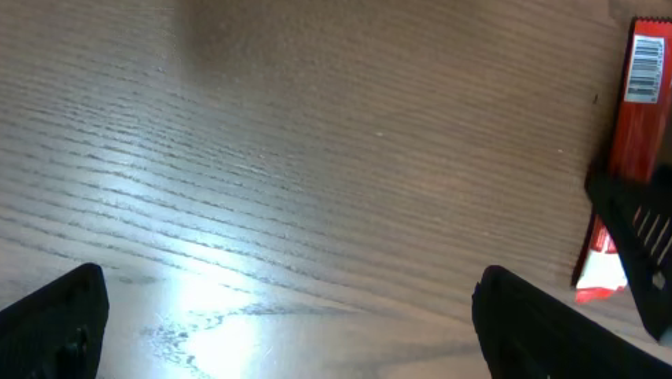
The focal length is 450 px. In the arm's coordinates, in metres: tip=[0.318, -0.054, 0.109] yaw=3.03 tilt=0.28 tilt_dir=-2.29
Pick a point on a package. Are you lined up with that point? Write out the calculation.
Package: pixel (660, 36)
Going straight down, the gripper lands at: (244, 147)
Gap right in the image: about 0.212 m
Gap up in the image: about 0.054 m
Image right, in the arm's axes = (cos(yaw), sin(yaw)) = (cos(3.03), sin(3.03)) = (-0.994, 0.111)
Image up, in the arm's axes = (-sin(yaw), cos(yaw)) = (-0.111, -0.994)
Move = gap right * image right + gap up * image up = 0.212 * (-0.994, 0.111) + 0.054 * (-0.111, -0.994) = (-0.217, -0.030) m
New position = tip + move = (0.318, -0.054) + (-0.217, -0.030) = (0.101, -0.084) m
Length of the move = sqrt((-0.217)^2 + (-0.030)^2) = 0.219 m
Lined up (within 0.02 m)? 0.219 >= 0.02, so no
